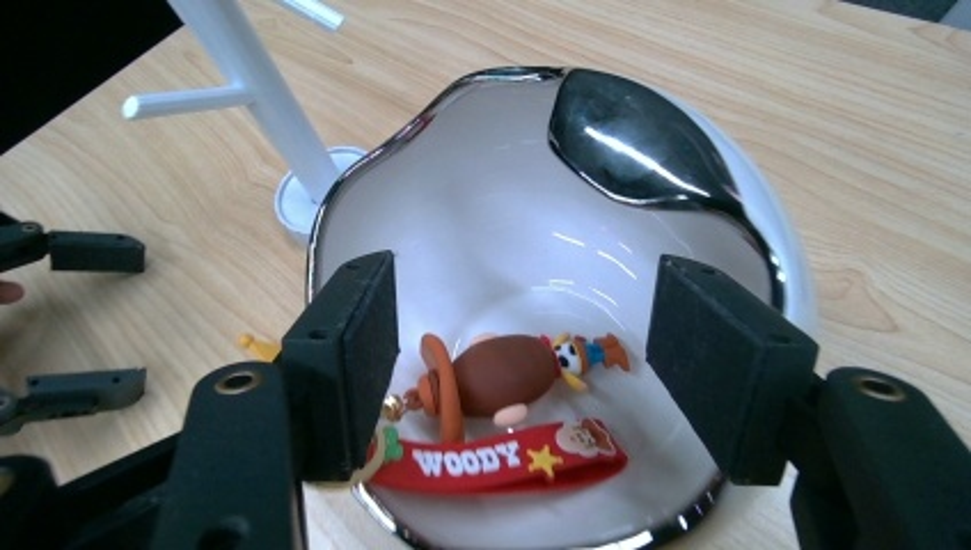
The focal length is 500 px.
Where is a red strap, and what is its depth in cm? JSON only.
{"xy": [562, 464], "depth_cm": 13.2}
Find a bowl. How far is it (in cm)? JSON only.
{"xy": [511, 234], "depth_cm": 17.6}
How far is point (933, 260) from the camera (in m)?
0.194
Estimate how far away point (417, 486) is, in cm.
12.9
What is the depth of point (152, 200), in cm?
30.2
